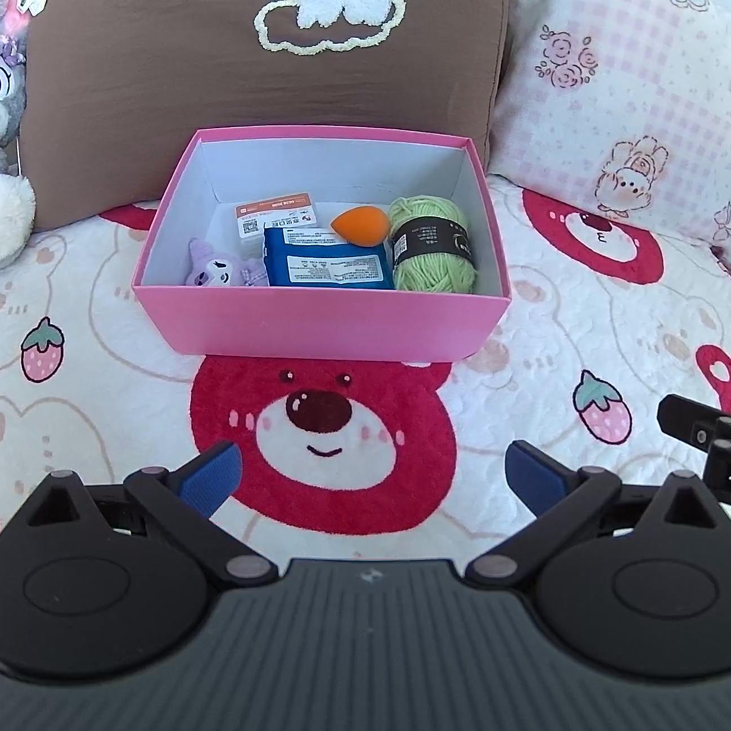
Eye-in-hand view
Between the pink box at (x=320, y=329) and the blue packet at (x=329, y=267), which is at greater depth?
blue packet

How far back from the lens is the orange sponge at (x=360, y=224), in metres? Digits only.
0.386

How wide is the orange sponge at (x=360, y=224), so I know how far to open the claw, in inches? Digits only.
1.5

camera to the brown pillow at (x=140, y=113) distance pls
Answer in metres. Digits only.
0.367

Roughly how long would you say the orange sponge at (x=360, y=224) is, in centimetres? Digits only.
5.6

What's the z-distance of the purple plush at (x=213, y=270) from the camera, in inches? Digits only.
14.5

